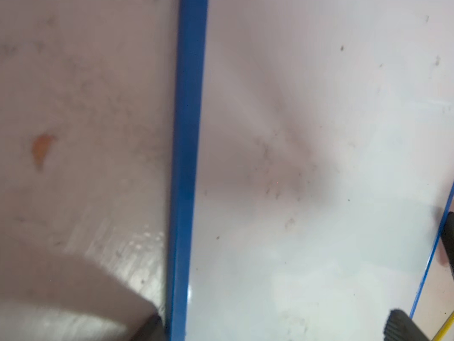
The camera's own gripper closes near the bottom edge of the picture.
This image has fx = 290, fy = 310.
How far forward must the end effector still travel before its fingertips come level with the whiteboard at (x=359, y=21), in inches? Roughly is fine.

approximately 2 inches

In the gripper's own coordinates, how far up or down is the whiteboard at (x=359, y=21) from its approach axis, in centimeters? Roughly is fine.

up: 9 centimeters

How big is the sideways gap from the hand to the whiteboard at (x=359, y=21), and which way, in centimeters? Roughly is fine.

right: 3 centimeters

